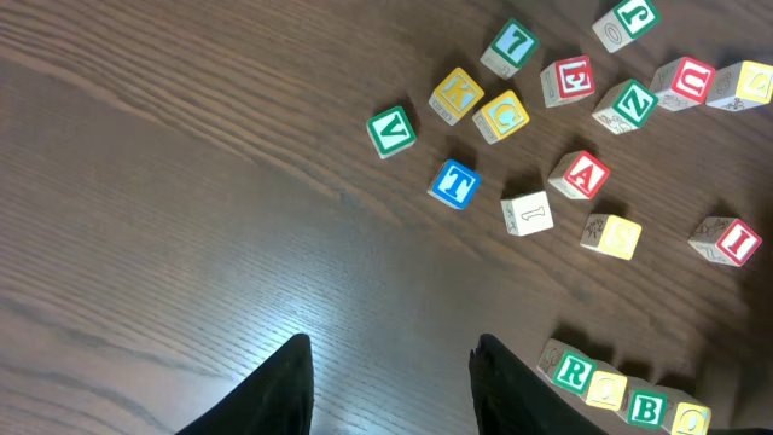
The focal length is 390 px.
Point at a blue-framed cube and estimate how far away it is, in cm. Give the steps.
Location: (457, 180)
Opposite edges: (437, 174), (472, 195)
Span in pixels = sqrt((472 - 437)**2 + (195 - 174)**2) = 41 px
True span ~ 3.2 cm
Distance = focal length * true span / span in pixels = 390 * 3.2 / 41 = 30.4 cm
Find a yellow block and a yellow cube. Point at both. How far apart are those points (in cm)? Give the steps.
Yellow block: pixel (621, 235), depth ~ 31.5 cm
Yellow cube: pixel (500, 119), depth ~ 30.7 cm
Offset across the image ~ 13.6 cm
Depth offset = 31.5 - 30.7 = 0.8 cm
Distance = sqrt(offset across the image**2 + depth offset**2) = sqrt(13.6**2 + 0.8**2) = 13.6 cm
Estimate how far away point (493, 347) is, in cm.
8.5
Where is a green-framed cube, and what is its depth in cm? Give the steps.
Location: (390, 131)
Opposite edges: (372, 141), (410, 122)
Span in pixels = sqrt((410 - 372)**2 + (141 - 122)**2) = 42 px
True span ~ 3.3 cm
Distance = focal length * true span / span in pixels = 390 * 3.3 / 42 = 30.6 cm
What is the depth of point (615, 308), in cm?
35.0
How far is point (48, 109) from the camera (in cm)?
32.2
